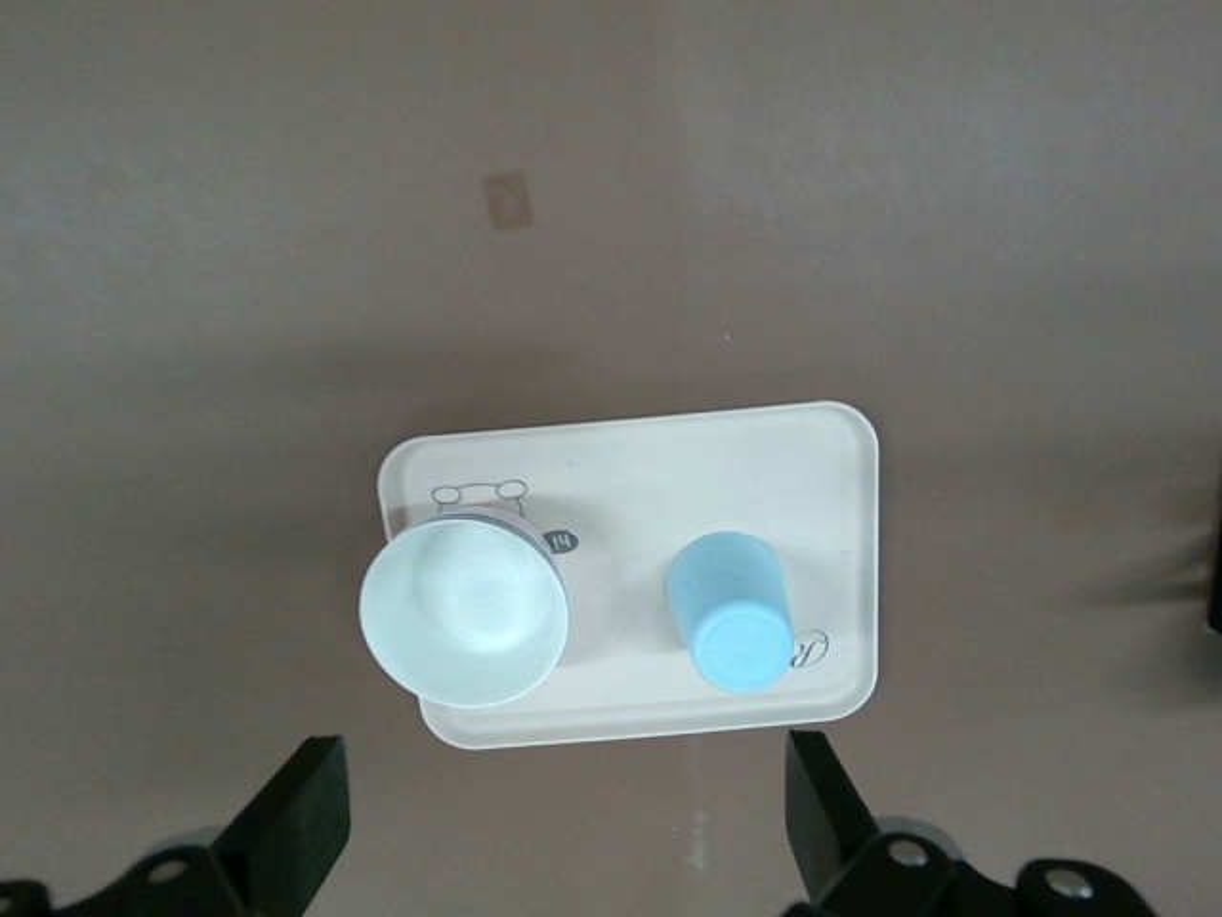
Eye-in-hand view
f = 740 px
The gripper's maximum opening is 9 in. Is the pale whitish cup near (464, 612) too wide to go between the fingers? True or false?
false
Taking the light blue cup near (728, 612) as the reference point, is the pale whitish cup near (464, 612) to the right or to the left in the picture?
left
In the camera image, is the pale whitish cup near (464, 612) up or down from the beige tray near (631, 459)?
down
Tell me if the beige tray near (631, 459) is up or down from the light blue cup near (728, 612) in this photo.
up
